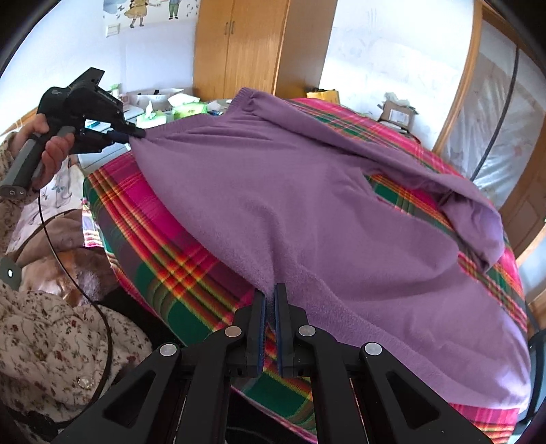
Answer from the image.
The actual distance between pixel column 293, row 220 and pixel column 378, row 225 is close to 95 millimeters.
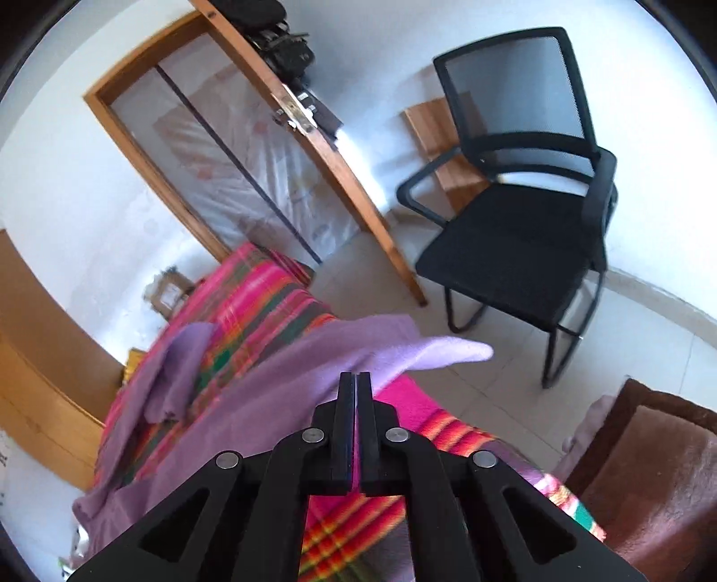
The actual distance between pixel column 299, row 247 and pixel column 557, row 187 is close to 1585 millimeters.
